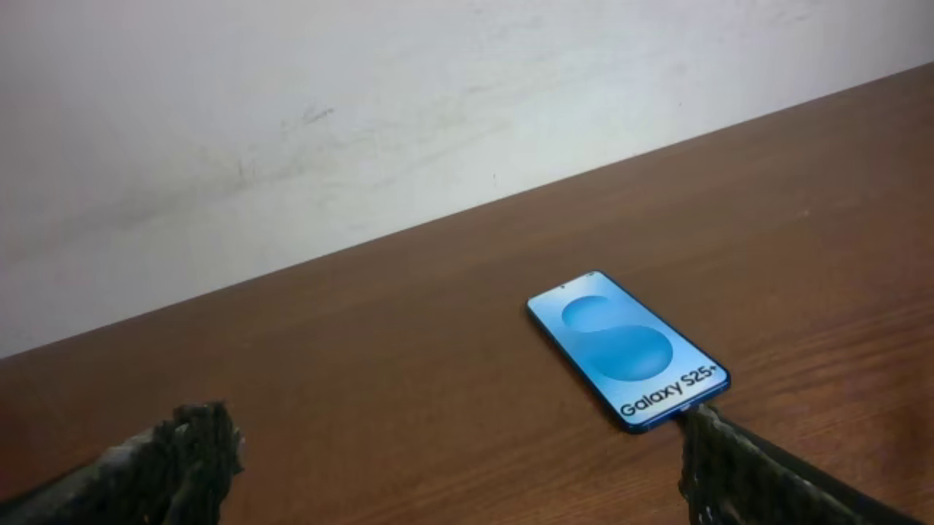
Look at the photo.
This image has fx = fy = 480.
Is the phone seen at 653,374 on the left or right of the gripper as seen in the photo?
right
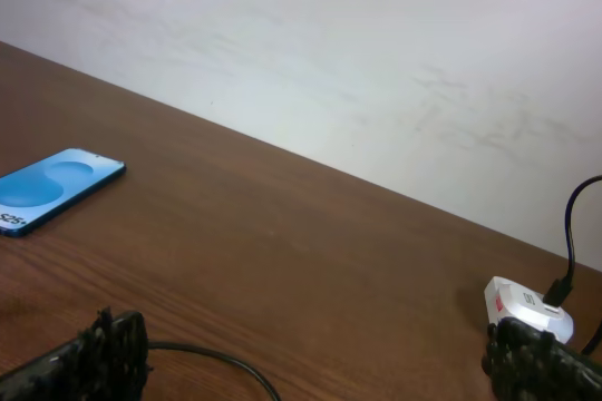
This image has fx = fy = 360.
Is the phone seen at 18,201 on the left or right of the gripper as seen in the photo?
left
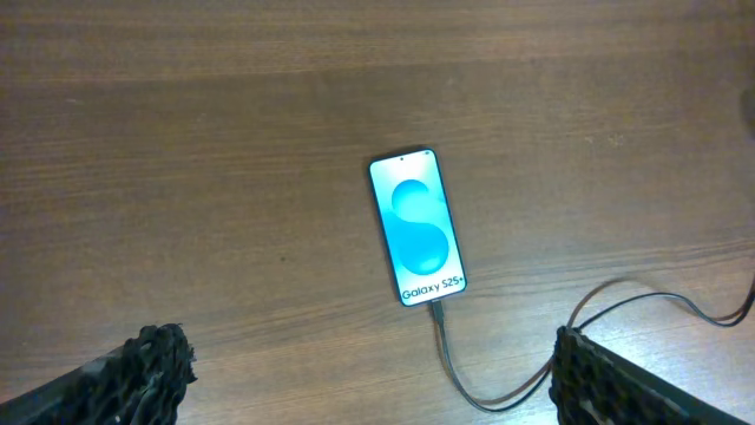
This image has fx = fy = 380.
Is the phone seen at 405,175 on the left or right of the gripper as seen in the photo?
right
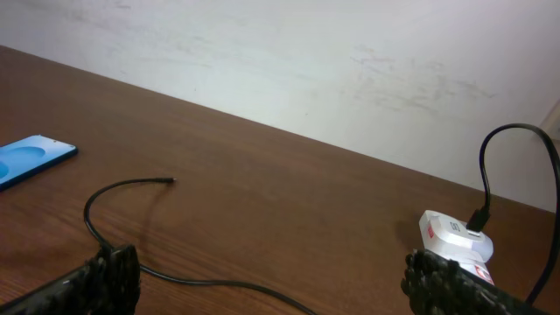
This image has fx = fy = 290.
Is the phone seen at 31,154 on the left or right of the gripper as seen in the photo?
left
